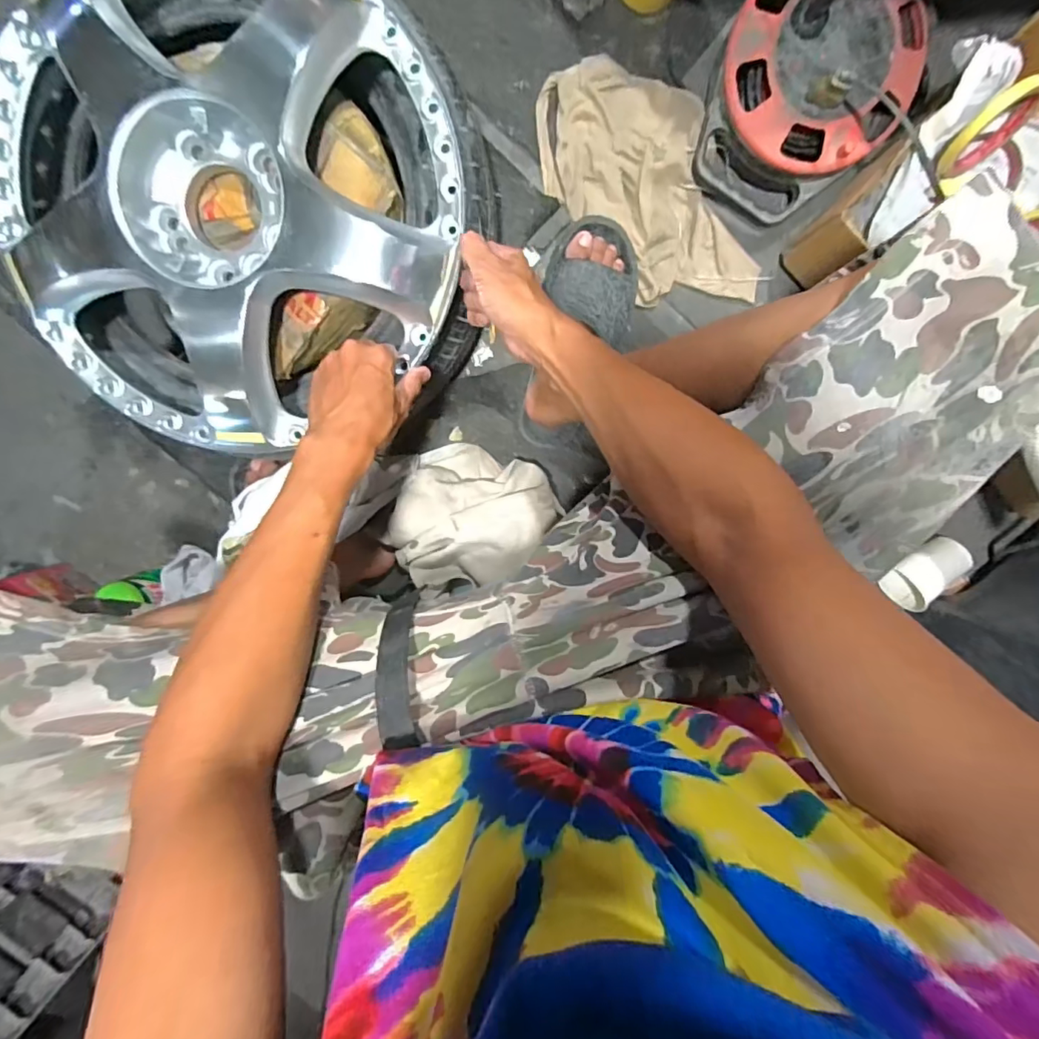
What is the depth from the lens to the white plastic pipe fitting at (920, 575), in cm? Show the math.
Edge pixels: (893, 601), (963, 546)
Real size across the view ≈ 12.0 cm
Apparent size = √((963 - 893)² + (601 - 546)²) = 89 px
Focal length ≈ 530 px
Distance = focal length · real size / apparent size = 530 · 12.0 / 89 = 71.5 cm
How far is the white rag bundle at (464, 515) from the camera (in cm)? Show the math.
Edge pixels: (390, 515), (563, 515)
Real size across the view ≈ 22.9 cm
Apparent size = 563 - 390 = 173 px
Distance = focal length · real size / apparent size = 530 · 22.9 / 173 = 70.2 cm
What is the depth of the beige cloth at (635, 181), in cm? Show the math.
Edge pixels: (585, 57), (668, 294)
Real size across the view ≈ 30.1 cm
Apparent size = √((668 - 585)² + (294 - 57)²) = 251 px
Distance = focal length · real size / apparent size = 530 · 30.1 / 251 = 63.6 cm
